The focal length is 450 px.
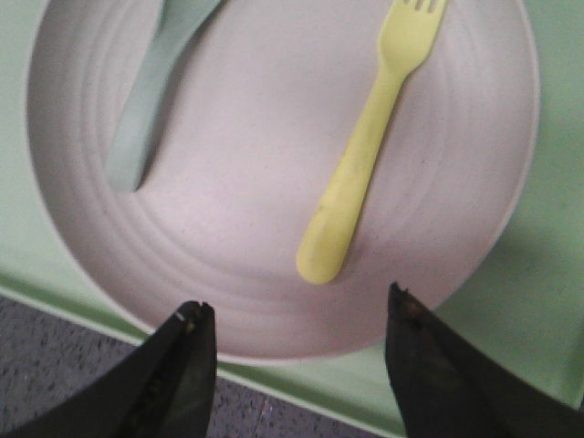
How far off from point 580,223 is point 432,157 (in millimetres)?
78

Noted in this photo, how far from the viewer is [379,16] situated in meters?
0.223

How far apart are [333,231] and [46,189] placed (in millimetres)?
133

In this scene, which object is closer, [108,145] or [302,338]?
[302,338]

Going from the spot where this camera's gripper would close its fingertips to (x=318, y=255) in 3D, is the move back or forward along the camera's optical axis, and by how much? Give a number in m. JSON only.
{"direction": "forward", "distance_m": 0.102}

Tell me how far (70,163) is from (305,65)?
12.3 cm

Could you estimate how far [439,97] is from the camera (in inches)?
8.76

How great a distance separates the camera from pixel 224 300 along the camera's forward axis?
219mm

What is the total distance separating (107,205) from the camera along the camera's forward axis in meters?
0.223

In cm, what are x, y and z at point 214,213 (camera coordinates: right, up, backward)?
(-3.7, -0.2, -22.7)

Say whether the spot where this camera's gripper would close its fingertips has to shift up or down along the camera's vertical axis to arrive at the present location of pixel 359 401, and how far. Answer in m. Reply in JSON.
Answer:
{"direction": "down", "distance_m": 0.063}

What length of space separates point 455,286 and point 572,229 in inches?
2.96

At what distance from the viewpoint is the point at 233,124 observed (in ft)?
0.740

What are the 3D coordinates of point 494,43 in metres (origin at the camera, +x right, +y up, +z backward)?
(0.093, 0.075, -0.206)

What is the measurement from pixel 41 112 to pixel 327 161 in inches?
5.30

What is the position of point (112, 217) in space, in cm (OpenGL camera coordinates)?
(-8.7, -0.5, -22.2)

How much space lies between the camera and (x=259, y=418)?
23.0 cm

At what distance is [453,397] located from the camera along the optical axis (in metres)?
0.073

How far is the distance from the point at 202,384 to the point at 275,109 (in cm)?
15.2

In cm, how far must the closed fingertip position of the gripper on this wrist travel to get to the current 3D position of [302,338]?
9.1

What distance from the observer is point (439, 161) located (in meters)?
0.223

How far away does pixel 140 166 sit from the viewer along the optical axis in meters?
0.222

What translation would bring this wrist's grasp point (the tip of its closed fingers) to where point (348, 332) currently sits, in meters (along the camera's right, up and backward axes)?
(0.023, -0.024, -0.085)

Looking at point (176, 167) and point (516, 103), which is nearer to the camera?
point (516, 103)
